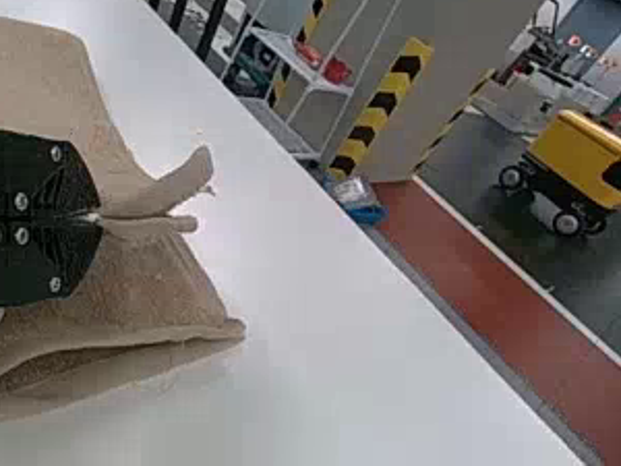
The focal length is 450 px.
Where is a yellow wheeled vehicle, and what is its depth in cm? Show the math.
Location: (582, 160)
Endpoints: (538, 137), (617, 210)
Span in pixels = √((617 − 538)² + (210 − 137)²) = 108 px
Real span ≈ 75.1 cm
Distance from the camera = focal length × real span / span in pixels = 450 × 75.1 / 108 = 312.9 cm
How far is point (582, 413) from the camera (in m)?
1.805
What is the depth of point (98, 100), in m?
0.435
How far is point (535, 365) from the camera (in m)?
1.925
